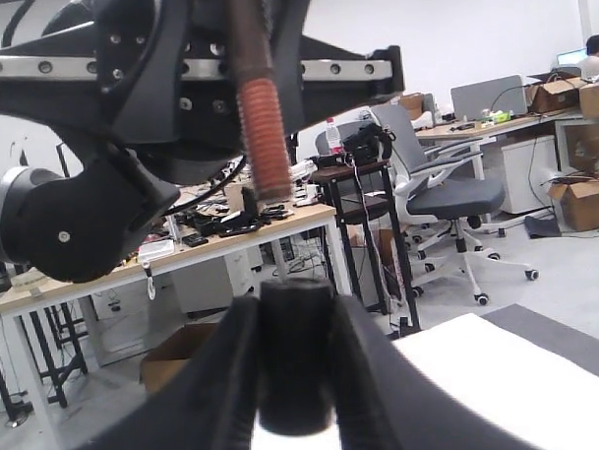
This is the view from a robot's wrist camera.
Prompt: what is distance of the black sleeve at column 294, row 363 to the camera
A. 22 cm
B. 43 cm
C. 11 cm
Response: C. 11 cm

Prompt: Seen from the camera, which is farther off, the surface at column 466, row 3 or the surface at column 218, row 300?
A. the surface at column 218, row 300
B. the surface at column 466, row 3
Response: B. the surface at column 466, row 3

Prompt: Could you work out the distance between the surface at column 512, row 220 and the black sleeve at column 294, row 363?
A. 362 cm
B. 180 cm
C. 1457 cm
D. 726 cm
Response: A. 362 cm

